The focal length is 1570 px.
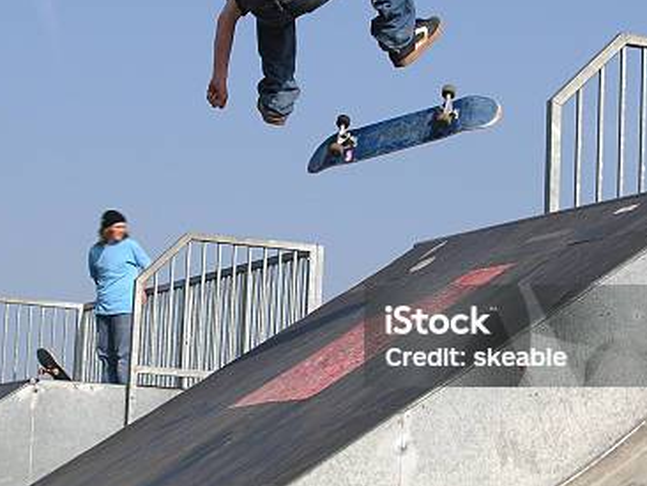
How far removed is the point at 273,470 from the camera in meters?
6.10

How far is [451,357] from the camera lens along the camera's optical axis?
6.31 m

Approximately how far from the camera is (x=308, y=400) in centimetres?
716

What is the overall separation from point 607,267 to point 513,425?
84 cm

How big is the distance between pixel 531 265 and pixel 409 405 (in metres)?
1.77

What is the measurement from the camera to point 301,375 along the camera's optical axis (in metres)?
7.90

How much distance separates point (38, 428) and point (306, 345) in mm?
4726

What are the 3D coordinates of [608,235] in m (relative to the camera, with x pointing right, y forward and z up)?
(1.28, 7.07, 0.03)

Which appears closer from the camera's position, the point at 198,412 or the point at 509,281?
the point at 509,281

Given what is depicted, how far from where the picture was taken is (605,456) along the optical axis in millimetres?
6063

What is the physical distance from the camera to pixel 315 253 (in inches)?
500

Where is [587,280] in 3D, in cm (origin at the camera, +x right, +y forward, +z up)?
(106, 633, -15)

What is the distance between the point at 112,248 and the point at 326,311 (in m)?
4.02

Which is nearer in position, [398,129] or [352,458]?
[352,458]

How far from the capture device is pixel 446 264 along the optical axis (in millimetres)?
8638

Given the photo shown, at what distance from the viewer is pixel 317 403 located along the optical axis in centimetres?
694

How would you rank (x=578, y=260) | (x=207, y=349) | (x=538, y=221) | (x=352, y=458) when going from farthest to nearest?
(x=207, y=349) → (x=538, y=221) → (x=578, y=260) → (x=352, y=458)

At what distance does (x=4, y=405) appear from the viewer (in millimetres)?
12721

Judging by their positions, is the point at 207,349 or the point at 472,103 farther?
the point at 207,349

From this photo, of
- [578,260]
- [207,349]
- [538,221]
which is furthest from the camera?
[207,349]

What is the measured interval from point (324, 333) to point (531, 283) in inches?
85.6

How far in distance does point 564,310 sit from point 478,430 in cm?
62

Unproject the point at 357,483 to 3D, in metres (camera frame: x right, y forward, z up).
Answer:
(0.12, 5.69, -0.87)
